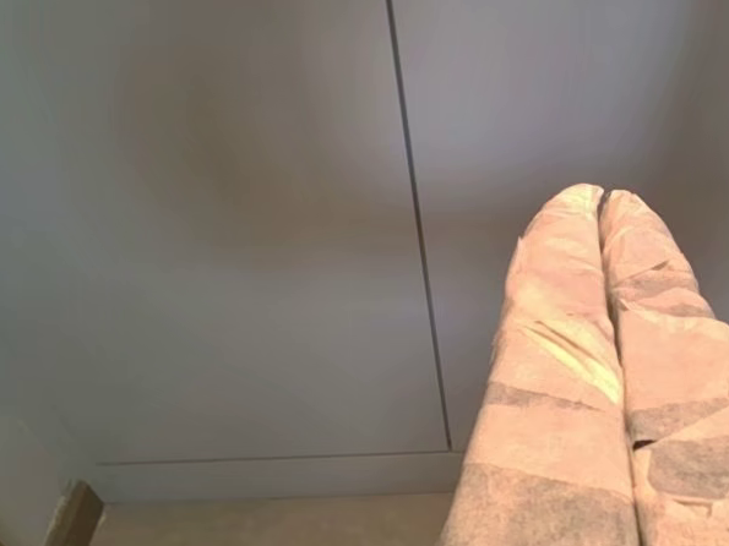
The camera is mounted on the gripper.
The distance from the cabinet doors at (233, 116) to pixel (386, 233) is 0.175 meters.
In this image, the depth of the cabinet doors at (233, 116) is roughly 0.691 meters.
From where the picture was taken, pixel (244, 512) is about 1.153 meters away.
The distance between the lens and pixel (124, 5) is 0.626 meters.
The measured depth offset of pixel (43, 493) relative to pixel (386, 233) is 0.289 meters.
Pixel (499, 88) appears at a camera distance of 0.646 meters.
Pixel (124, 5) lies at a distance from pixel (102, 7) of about 0.016 meters.
